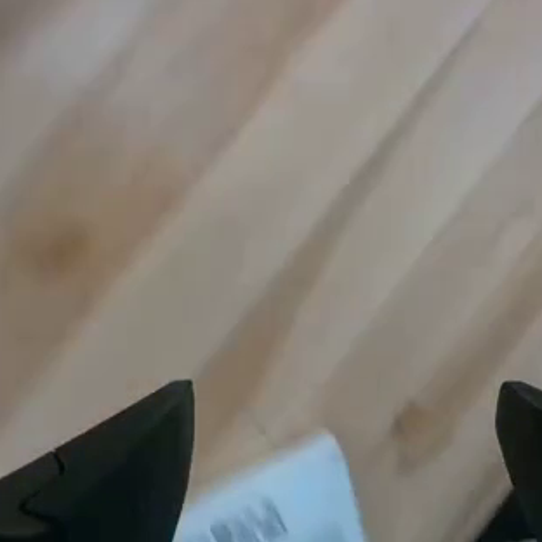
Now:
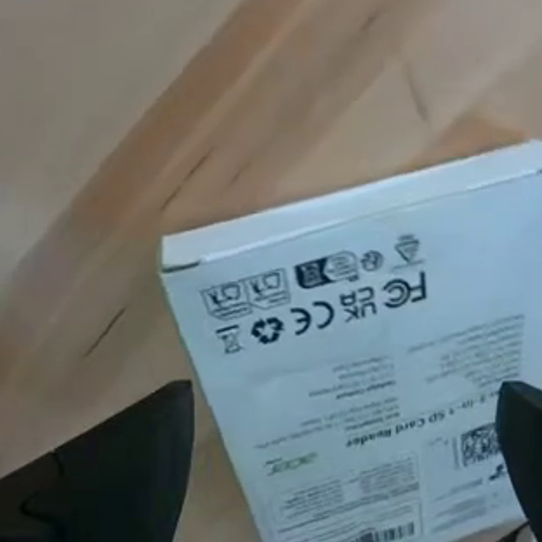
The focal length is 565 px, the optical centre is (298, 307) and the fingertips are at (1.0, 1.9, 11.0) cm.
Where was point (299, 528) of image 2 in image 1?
out of view
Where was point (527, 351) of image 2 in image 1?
[348, 541]
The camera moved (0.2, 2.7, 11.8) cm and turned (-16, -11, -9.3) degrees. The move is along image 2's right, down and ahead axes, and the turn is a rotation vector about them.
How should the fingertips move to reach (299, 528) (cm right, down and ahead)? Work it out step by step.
Match in image 1: out of view, so can't triangulate
Estimated depth ≈ 15.2 cm
Right of the camera = (x − centre x) × depth / focal length = (299 − 298) × 15.2 / 565 = 0.0 cm
Down from the camera = (y − centre y) × depth / focal length = (528 − 307) × 15.2 / 565 = 5.9 cm
From the fingertips = (right, down, depth) − fingertips = (0.0, 5.9, 15.2) − (1.0, 1.9, 11.0) = (-1.0, 4.0, 4.2) cm
If I closed now, would that point be between the fingertips? no
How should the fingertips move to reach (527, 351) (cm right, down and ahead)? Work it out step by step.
Match in image 1: (348, 541)
Lens distortion: small
Without the rotation = (348, 541) rotated by (16, 11, 9.3) degrees = (428, 389)
Disparity in x = 428 − 527 = -99 px
Pixels from centre = 428 − 298 = 130 px
Depth = (focal length × move right − pixels from centre × move ahead) / disparity = (565 × 0.2 − 130 × 11.8) / (-99) = (113 − 1534) / (-99) = -1421 / (-99) = 14.4 cm
Right of the camera = (x − centre x) × depth / focal length = (527 − 298) × 14.4 / 565 = 5.8 cm
Down from the camera = (y − centre y) × depth / focal length = (351 − 307) × 14.4 / 565 = 1.1 cm
From the fingertips = (right, down, depth) − fingertips = (5.8, 1.1, 14.4) − (1.0, 1.9, 11.0) = (4.8, -0.8, 3.4) cm
If I closed now, would that point be between the fingertips? no
